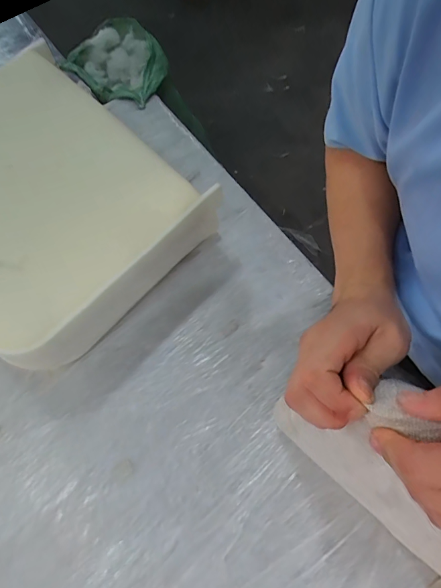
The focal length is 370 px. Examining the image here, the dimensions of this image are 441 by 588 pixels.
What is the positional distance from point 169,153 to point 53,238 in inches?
12.88

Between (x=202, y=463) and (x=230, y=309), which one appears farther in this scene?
(x=230, y=309)

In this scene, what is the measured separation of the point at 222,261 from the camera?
76.9 cm

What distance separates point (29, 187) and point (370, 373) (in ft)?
2.552

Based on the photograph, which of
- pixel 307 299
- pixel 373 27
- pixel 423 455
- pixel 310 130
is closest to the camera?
pixel 423 455

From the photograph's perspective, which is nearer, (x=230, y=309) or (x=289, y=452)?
(x=289, y=452)

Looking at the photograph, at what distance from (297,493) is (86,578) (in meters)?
0.357

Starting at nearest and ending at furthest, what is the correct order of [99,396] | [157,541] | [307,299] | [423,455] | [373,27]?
[423,455]
[373,27]
[157,541]
[99,396]
[307,299]

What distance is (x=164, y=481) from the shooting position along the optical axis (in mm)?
628

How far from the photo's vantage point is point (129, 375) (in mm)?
690

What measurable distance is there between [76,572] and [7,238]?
701mm

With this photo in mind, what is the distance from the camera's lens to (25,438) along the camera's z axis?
0.652 meters

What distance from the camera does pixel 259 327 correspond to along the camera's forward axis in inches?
28.56

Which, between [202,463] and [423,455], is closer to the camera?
[423,455]

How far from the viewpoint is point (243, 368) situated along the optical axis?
69.8 centimetres

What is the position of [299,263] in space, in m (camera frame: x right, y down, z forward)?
(0.163, -0.063, 0.775)

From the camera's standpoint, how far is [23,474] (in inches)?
24.87

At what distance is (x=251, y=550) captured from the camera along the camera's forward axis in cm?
59.9

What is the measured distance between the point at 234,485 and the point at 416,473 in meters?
0.468

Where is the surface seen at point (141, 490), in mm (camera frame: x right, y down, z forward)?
(-132, 328, 624)

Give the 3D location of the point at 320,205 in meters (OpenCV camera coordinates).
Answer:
(0.418, -0.367, 1.561)

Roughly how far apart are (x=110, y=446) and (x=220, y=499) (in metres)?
0.208

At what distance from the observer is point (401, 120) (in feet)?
0.881
